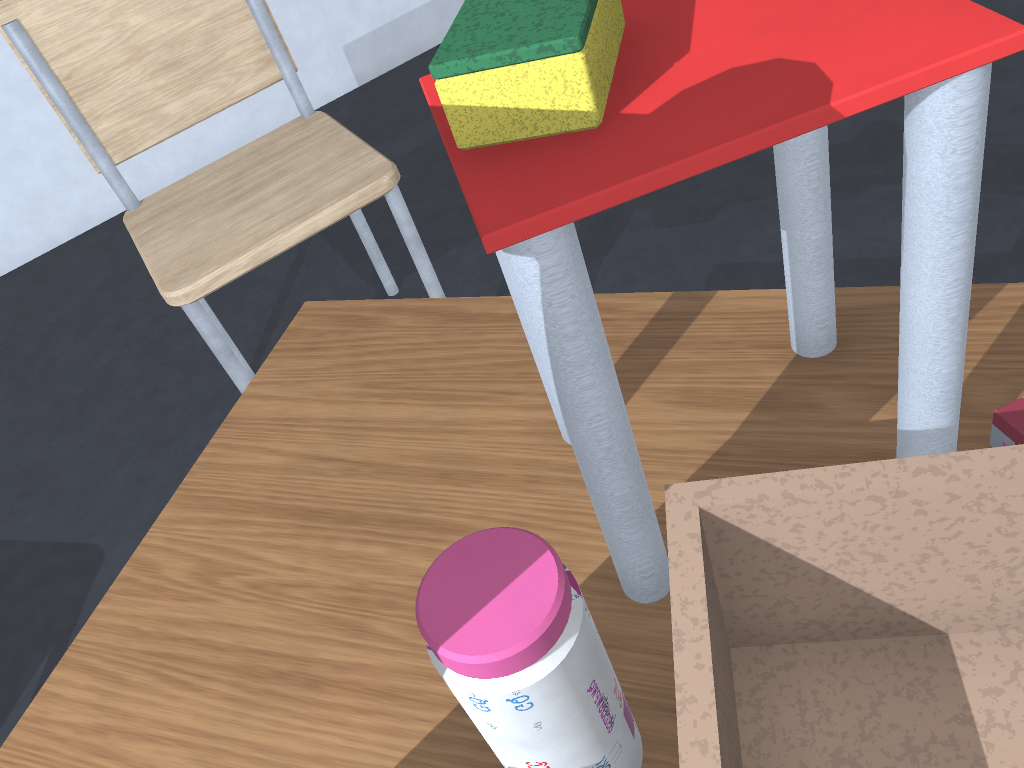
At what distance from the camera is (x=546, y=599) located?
30.9cm

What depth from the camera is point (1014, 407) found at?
458mm

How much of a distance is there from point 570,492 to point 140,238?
1.258 metres

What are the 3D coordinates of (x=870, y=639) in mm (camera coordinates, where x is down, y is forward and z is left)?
(123, 418, -173)

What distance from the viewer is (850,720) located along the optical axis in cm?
39.4

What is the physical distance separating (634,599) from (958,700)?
0.159 metres

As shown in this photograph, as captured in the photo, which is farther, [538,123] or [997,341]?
[997,341]

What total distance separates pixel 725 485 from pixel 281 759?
285 millimetres

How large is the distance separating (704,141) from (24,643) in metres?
1.661

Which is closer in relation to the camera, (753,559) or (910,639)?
(753,559)

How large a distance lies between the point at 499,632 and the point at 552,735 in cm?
6.1

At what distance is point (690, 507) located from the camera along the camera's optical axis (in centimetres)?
35.9

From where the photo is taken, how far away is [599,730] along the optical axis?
1.156 feet

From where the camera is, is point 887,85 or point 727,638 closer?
point 887,85

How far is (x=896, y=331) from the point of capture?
558 millimetres

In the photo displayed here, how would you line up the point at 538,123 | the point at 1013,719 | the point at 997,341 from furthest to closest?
the point at 997,341
the point at 1013,719
the point at 538,123

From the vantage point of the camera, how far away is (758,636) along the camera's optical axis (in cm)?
42.5

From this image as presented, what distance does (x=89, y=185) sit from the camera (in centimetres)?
272.2

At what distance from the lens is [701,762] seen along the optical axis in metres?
0.285

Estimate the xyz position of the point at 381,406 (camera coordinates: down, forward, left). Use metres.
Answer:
(0.017, 0.650, 0.098)

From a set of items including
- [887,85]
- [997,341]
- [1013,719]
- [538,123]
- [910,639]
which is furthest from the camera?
[997,341]

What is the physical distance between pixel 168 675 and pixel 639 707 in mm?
289

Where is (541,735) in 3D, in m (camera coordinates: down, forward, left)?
(0.135, 0.333, -0.011)
